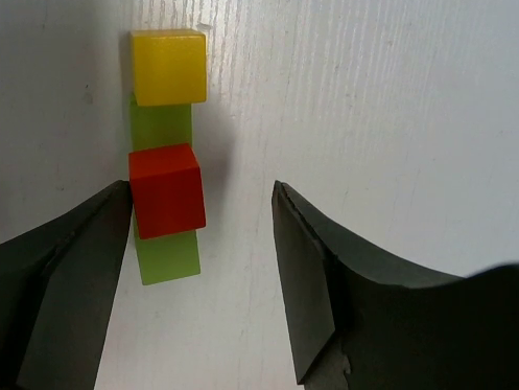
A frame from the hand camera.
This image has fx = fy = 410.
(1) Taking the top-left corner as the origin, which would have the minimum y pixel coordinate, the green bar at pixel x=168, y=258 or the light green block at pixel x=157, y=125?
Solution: The light green block
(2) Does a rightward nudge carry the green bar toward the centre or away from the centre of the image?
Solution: Toward the centre
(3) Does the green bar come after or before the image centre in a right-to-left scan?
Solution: After
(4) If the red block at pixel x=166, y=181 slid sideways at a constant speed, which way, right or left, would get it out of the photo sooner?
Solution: Left
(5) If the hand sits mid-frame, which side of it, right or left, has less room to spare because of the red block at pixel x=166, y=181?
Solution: Left
